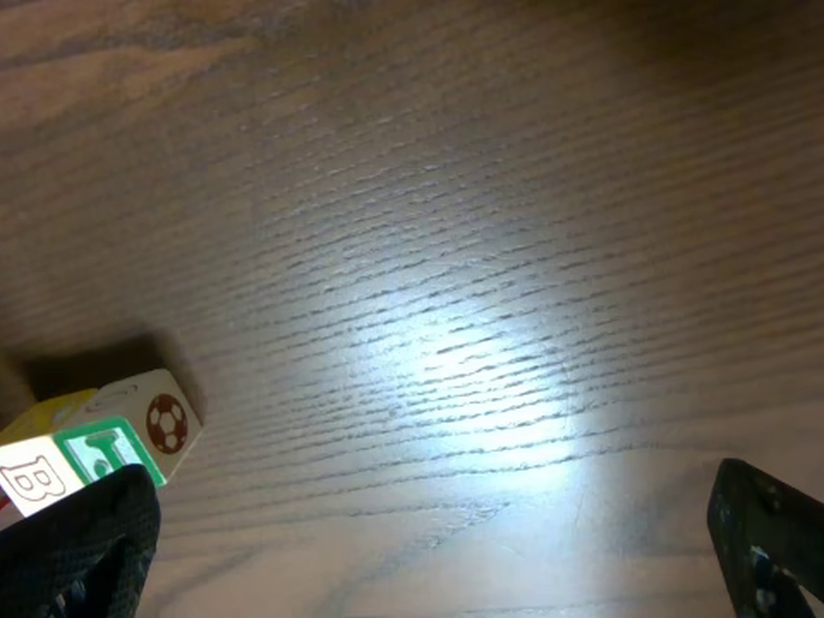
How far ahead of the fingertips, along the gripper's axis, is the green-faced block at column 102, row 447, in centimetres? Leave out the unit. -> 7.0
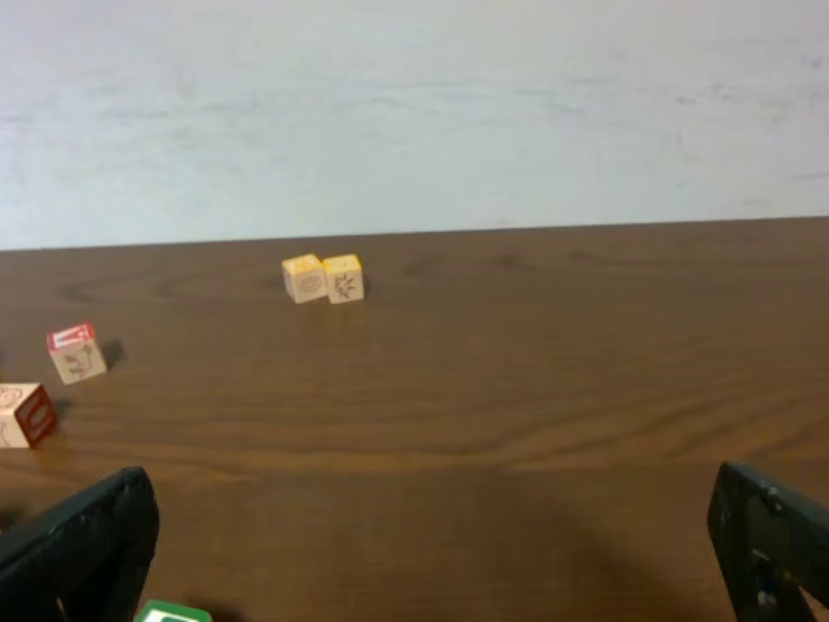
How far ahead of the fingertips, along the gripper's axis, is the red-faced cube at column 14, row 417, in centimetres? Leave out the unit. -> 20.6
